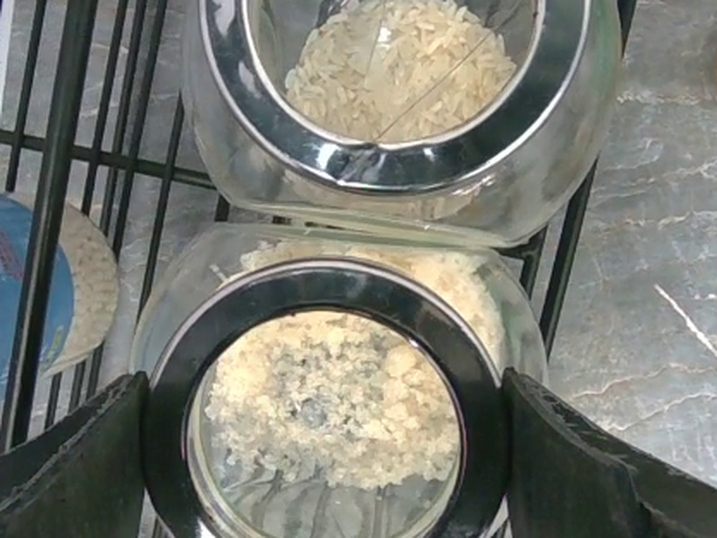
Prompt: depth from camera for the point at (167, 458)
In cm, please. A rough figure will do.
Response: 13 centimeters

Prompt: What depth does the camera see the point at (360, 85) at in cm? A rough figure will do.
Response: 15 centimeters

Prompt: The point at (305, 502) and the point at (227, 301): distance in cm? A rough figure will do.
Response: 4 centimeters

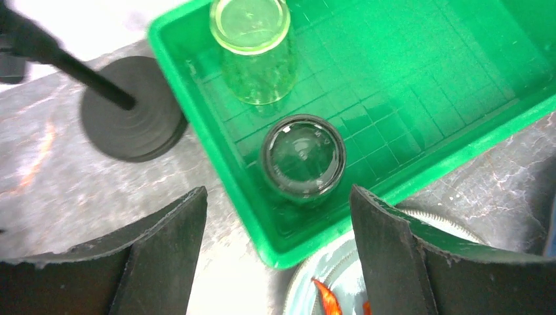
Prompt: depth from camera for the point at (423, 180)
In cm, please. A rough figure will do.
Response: 22 centimeters

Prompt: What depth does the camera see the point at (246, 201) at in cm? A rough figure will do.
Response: 23 centimeters

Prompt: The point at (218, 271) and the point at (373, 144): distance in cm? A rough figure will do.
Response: 20 centimeters

